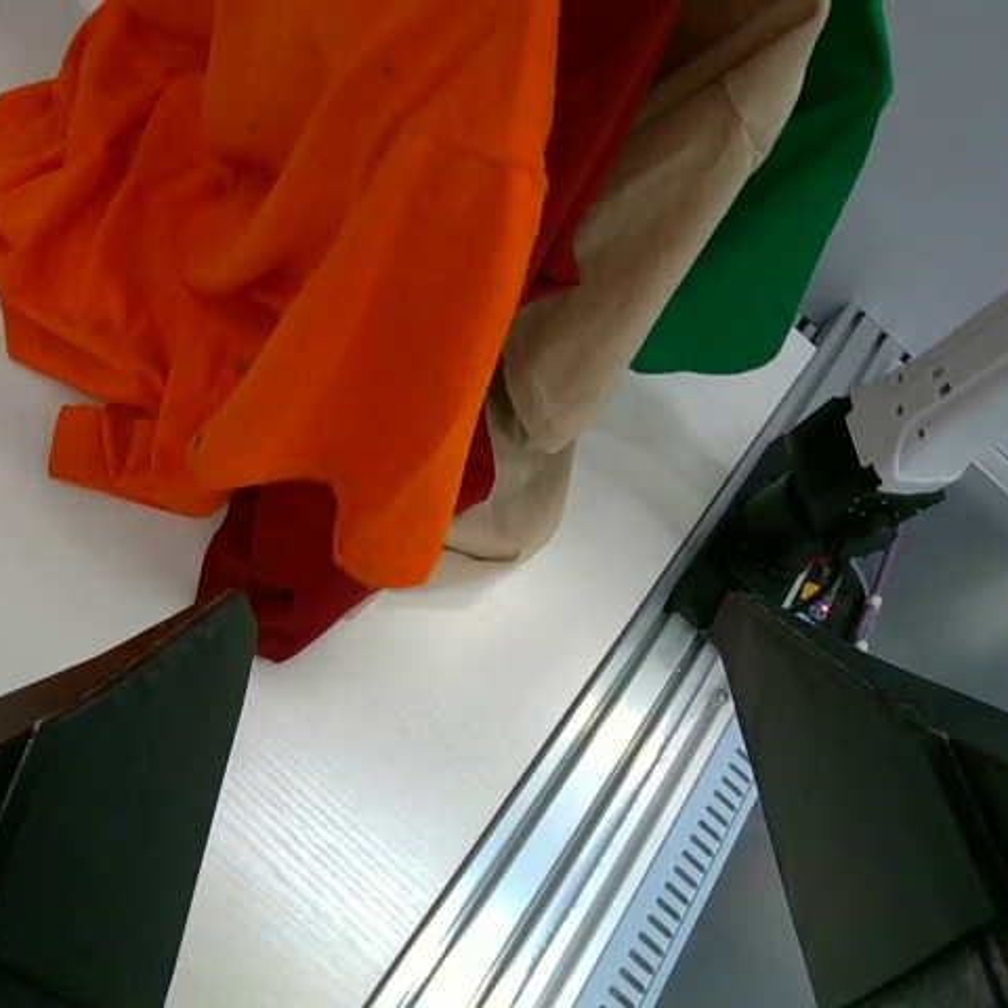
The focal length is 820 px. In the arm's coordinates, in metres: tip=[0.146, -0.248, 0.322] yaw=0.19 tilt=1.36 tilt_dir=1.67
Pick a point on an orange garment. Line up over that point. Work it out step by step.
Orange garment: pixel (171, 232)
Going straight down, the gripper lands at: (261, 818)
Offset right in the picture ≈ -0.103 m
Offset up in the picture ≈ 0.323 m
Picture right, in the arm's axes = (cos(yaw), sin(yaw)) = (cos(0.19), sin(0.19)) = (0.982, 0.189)
Picture up, in the arm's axes = (-sin(yaw), cos(yaw)) = (-0.189, 0.982)
Move = offset right × picture right + offset up × picture up = -0.103 × (0.982, 0.189) + 0.323 × (-0.189, 0.982) = (-0.162, 0.298) m
New position = tip + move = (0.146, -0.248) + (-0.162, 0.298) = (-0.016, 0.050) m
Length of the move = √((-0.162)² + 0.298²) = 0.339 m
Lined up to begin with (within 0.02 m)? 0.339 ≥ 0.02, so no
